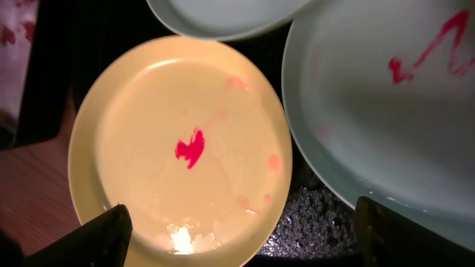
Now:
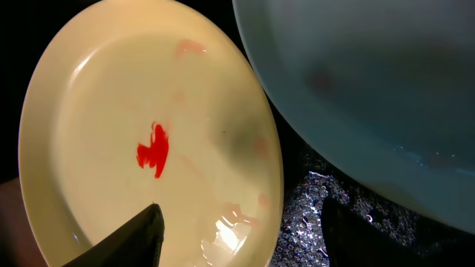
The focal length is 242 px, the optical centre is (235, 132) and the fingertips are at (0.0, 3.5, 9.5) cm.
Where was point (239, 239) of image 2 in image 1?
[243, 223]
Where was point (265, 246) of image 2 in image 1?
[263, 230]
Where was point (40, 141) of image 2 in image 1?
[92, 121]
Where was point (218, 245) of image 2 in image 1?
[226, 225]
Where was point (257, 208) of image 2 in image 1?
[262, 203]
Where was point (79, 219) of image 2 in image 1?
[107, 191]
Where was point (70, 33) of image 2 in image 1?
[148, 49]
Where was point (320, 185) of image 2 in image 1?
[306, 196]
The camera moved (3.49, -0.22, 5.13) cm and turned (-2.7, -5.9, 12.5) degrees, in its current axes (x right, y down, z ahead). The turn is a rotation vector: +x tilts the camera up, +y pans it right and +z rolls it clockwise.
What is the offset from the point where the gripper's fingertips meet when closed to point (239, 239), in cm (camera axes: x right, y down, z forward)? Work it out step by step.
Same point in image 1: (243, 223)
Lens distortion: small
Corrected for the turn = (243, 223) rotated by (2.7, 5.9, -12.5) degrees = (286, 205)
Disparity in x = 286 - 239 = 47 px
Pixels from centre = 286 - 235 = 51 px
Depth = (focal length × move right - pixels from centre × move ahead) / disparity = (242 × 3.49 - 51 × 5.13) / 47 = (844.58 - 261.63) / 47 = 582.95 / 47 = 12.4 cm
Right of the camera = (x - centre x) × depth / focal length = (239 - 235) × 12.4 / 242 = 0.2 cm
Down from the camera = (y - centre y) × depth / focal length = (239 - 132) × 12.4 / 242 = 5.5 cm
From the fingertips = (right, down, depth) - fingertips = (0.2, 5.5, 12.4) - (0.0, 3.5, 9.5) = (0.2, 2.0, 2.9) cm
Would closing now pinch that exact spot? no
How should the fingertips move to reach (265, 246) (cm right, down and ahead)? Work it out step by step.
Same point in image 1: (263, 230)
Lens distortion: small
Corrected for the turn = (263, 230) rotated by (2.7, 5.9, -12.5) degrees = (307, 208)
Disparity in x = 307 - 265 = 42 px
Pixels from centre = 307 - 235 = 72 px
Depth = (focal length × move right - pixels from centre × move ahead) / disparity = (242 × 3.49 - 72 × 5.13) / 42 = (844.58 - 369.36) / 42 = 475.22 / 42 = 11.3 cm
Right of the camera = (x - centre x) × depth / focal length = (265 - 235) × 11.3 / 242 = 1.4 cm
Down from the camera = (y - centre y) × depth / focal length = (246 - 132) × 11.3 / 242 = 5.3 cm
From the fingertips = (right, down, depth) - fingertips = (1.4, 5.3, 11.3) - (0.0, 3.5, 9.5) = (1.4, 1.8, 1.8) cm
Would closing now pinch that exact spot? no
